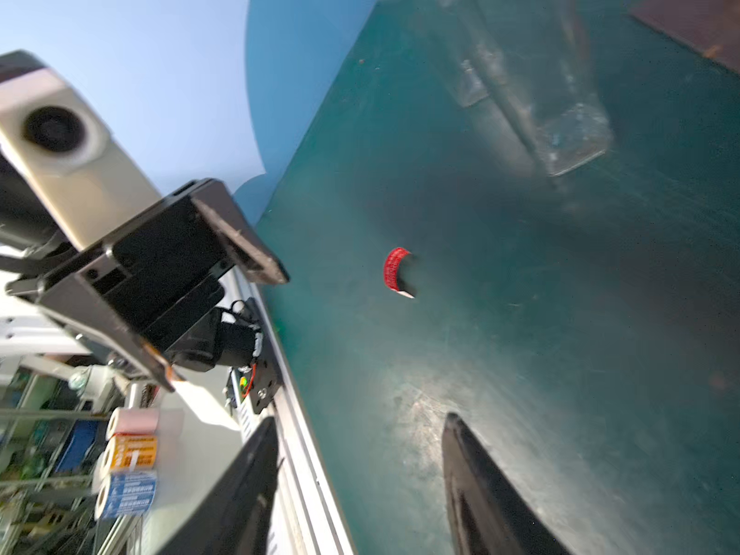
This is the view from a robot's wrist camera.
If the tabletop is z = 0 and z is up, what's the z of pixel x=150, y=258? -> Approximately 23.5 centimetres.
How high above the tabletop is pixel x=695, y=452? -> Approximately 0.0 centimetres.
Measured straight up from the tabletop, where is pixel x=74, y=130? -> Approximately 28.5 centimetres.
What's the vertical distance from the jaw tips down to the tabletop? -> Approximately 19.0 centimetres.
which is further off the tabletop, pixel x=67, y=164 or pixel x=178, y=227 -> Pixel x=67, y=164.
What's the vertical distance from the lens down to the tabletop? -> Approximately 26.7 centimetres.
